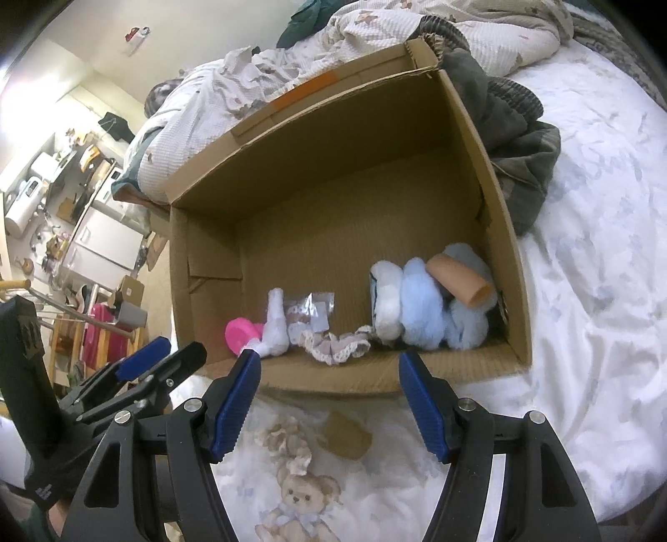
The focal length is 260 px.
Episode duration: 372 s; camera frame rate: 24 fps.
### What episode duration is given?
372 s

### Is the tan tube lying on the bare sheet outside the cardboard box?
No, it's inside the box.

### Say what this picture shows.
A gripper with blue pads is held in front of an open cardboard box containing small soft items on a bed.

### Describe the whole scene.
An open cardboard box sits on a bed with a pale patterned sheet, holding a few soft items, a clear plastic packet and a tan tube. Rumpled bedding and dark clothing lie behind and beside it, and black gripper jaws with blue pads reach in from the lower edge. A cluttered room with white furniture and a wooden chair-like frame is visible to the left.

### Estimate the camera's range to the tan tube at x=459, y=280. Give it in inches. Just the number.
6

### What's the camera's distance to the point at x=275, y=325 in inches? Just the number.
10

